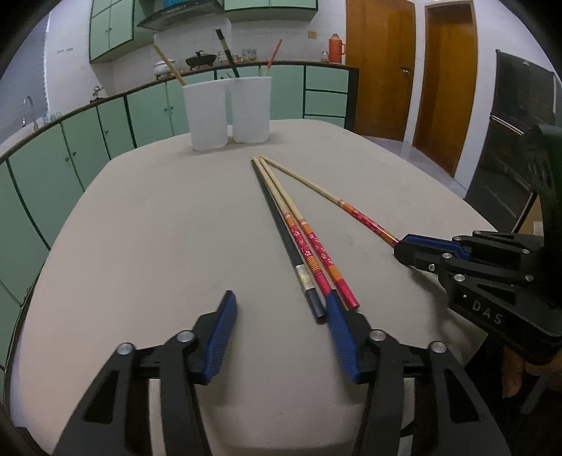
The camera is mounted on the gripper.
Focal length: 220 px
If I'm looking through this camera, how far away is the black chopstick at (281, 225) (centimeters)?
Around 18.0 centimeters.
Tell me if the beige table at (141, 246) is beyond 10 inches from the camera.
No
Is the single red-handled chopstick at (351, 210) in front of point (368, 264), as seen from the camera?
No
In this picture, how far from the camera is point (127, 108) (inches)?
Around 54.9 inches.
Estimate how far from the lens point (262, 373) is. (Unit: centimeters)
The depth is 9.6 centimeters.
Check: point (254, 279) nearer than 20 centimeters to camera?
Yes
